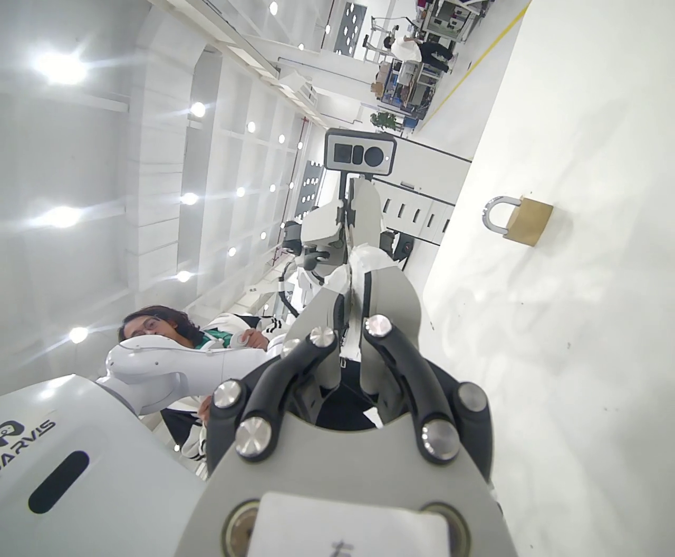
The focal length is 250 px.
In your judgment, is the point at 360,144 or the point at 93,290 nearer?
the point at 360,144

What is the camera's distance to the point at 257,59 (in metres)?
3.805

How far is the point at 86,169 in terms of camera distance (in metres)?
2.466

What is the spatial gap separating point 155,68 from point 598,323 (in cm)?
414.5

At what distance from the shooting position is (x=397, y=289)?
3.99 inches

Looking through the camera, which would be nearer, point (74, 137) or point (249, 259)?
point (74, 137)

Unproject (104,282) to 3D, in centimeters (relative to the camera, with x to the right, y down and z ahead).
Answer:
(-307.3, 19.1, 307.4)

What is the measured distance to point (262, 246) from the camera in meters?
6.286

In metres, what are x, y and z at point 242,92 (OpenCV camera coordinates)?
(-1.670, -3.006, 4.148)

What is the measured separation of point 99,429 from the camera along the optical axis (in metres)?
0.287

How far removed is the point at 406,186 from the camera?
2276 mm

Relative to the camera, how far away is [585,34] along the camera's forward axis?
251 mm

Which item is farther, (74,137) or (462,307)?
(74,137)

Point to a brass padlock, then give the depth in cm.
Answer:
(527, 220), 25.7 cm

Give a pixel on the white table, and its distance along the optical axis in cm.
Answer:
(579, 343), 18.5 cm

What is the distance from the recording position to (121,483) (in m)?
0.266

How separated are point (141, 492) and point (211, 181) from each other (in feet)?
15.480

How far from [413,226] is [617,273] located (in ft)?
7.586

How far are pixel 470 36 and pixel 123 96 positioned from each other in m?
5.625
